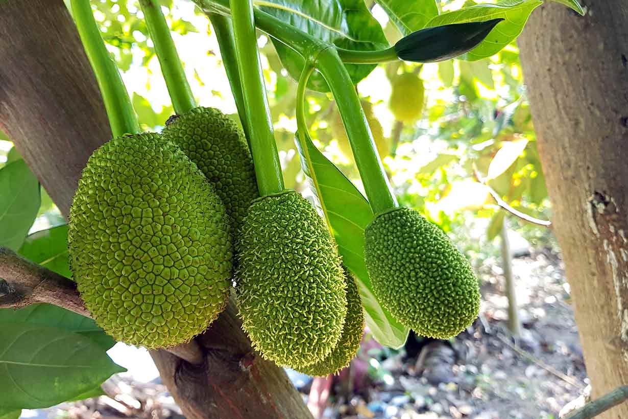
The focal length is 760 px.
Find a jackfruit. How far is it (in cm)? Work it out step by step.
Position in the image: (149, 242)
Edge pixels: (128, 135), (168, 346)
Apparent size = √((168 − 128)² + (346 − 135)²) = 215 px
Physical size ≈ 13.2 cm
Distance from the camera = focal length × physical size ÷ apparent size = 760 × 13.2 ÷ 215 = 46.7 cm
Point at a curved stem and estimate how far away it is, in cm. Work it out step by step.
Position in the image: (357, 132)
Edge pixels: (327, 49), (385, 208)
Apparent size = √((385 − 327)² + (208 − 49)²) = 169 px
Physical size ≈ 11.3 cm
Distance from the camera = focal length × physical size ÷ apparent size = 760 × 11.3 ÷ 169 = 50.8 cm
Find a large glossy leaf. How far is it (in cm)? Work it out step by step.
Position in the image: (350, 237)
Edge pixels: (307, 139), (393, 346)
Apparent size = √((393 − 307)² + (346 − 139)²) = 224 px
Physical size ≈ 17.6 cm
Distance from the camera = focal length × physical size ÷ apparent size = 760 × 17.6 ÷ 224 = 59.7 cm
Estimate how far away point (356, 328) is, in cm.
54.0
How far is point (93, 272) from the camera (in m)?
0.459
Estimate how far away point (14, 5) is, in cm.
56.4
